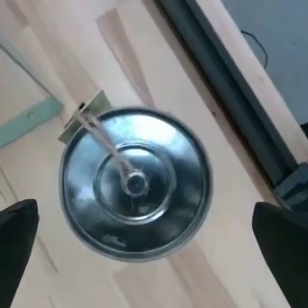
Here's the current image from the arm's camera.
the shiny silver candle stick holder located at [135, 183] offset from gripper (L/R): left 0.003 meters
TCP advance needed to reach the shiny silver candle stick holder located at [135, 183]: 0.028 meters
